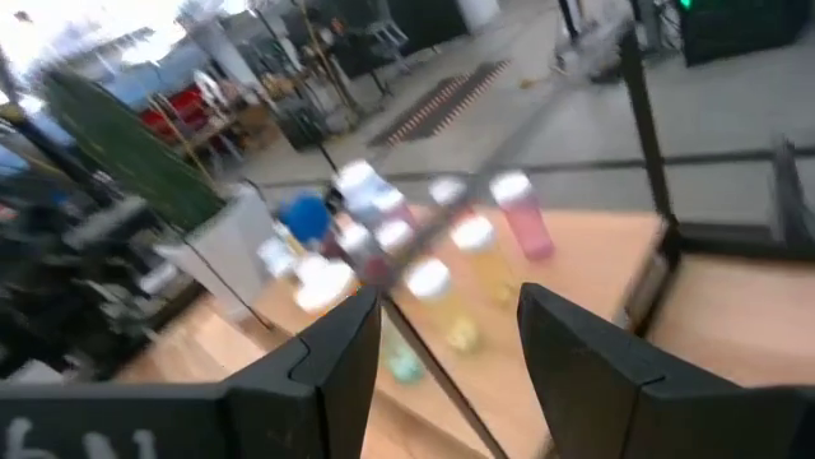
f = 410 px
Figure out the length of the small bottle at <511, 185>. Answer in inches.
~2.7 inches
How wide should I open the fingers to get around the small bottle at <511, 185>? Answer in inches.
~1.0 inches
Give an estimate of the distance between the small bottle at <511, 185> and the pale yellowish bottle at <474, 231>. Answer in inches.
~1.9 inches
